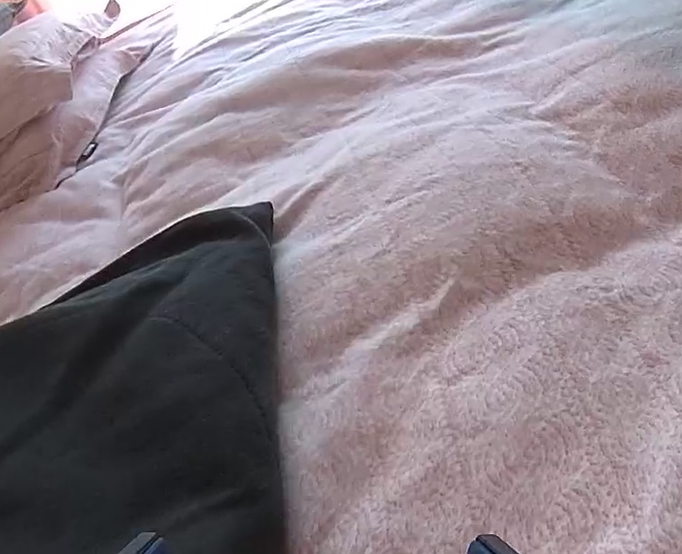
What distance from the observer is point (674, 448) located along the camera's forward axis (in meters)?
0.172

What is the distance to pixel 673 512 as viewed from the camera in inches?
6.07

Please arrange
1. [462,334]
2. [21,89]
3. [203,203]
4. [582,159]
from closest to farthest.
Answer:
1. [462,334]
2. [582,159]
3. [203,203]
4. [21,89]

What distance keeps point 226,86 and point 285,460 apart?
49.1 centimetres

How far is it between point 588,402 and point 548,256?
81 millimetres

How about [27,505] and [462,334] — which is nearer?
[27,505]

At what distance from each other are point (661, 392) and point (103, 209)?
53.0cm

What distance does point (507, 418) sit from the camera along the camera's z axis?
0.671 ft

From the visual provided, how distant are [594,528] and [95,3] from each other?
1.161 m

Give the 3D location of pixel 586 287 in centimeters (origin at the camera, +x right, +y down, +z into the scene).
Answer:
(9.0, 0.2, 24.1)

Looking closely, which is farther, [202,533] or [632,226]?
[632,226]

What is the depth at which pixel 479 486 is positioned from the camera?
188 mm

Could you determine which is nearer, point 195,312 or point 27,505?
point 27,505

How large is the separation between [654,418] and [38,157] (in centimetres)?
73.0

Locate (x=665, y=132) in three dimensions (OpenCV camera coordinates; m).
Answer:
(0.153, -0.074, 0.296)

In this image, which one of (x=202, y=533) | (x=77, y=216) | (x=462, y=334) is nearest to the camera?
(x=202, y=533)

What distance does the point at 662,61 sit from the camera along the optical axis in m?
0.333

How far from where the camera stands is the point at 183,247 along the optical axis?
34.2cm

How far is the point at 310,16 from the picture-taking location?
2.583 ft

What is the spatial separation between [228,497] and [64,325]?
0.134m

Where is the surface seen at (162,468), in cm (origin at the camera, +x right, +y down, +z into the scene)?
(-5.8, 6.1, 20.9)

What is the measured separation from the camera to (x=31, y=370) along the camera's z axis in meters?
0.269

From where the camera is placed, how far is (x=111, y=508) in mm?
196
